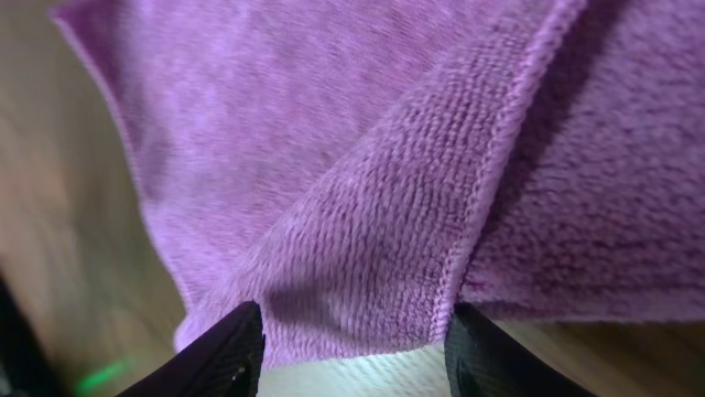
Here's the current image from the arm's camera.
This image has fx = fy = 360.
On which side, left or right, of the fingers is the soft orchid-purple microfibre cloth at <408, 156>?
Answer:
right
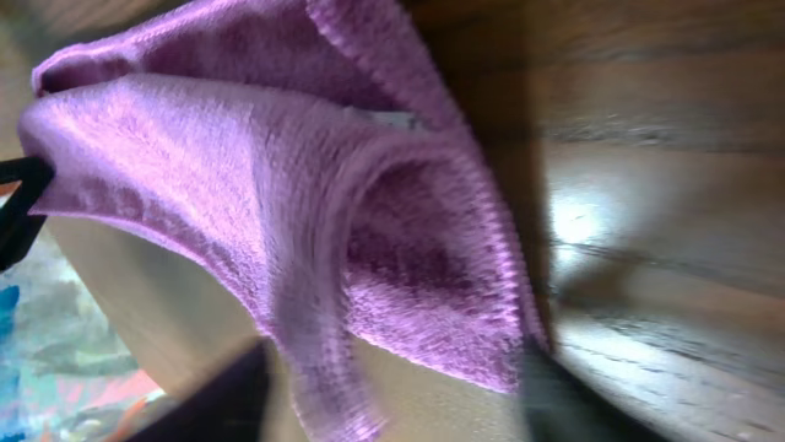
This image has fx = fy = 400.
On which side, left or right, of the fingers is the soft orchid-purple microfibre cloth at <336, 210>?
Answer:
left
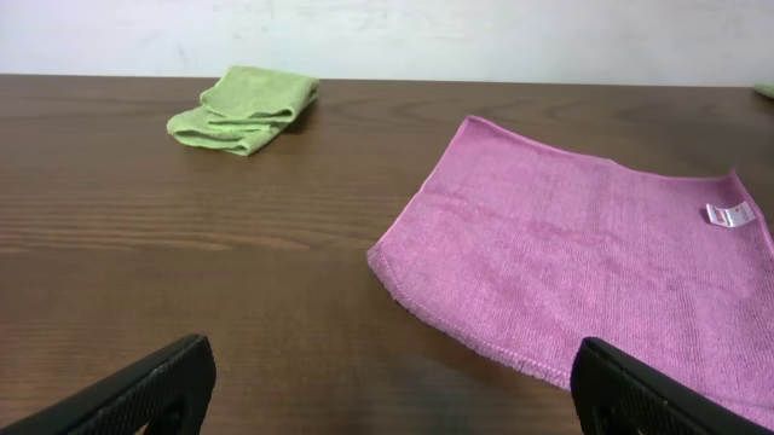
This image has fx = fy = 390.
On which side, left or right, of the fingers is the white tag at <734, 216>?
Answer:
right
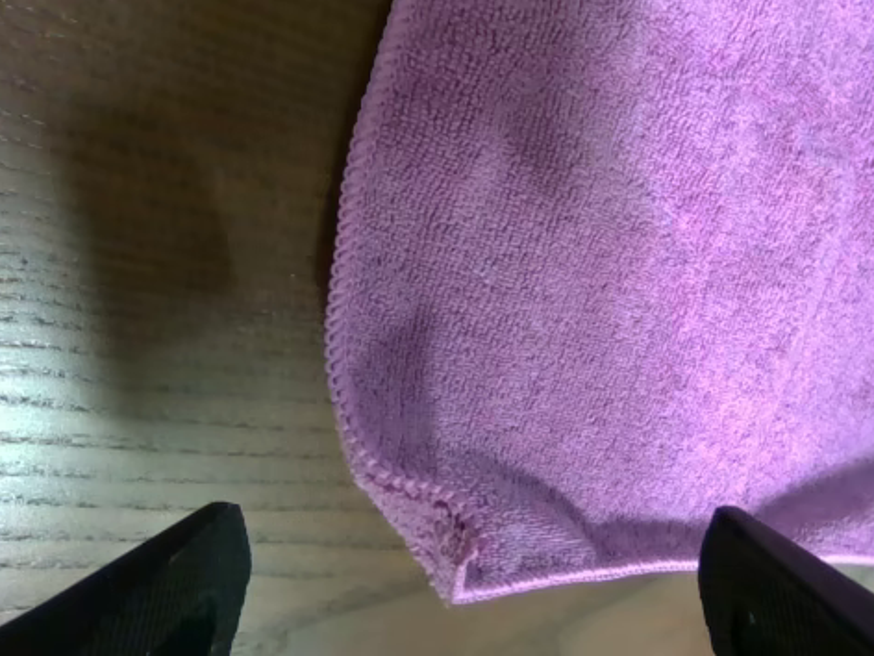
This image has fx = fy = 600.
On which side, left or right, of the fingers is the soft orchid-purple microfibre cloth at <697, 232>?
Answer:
right
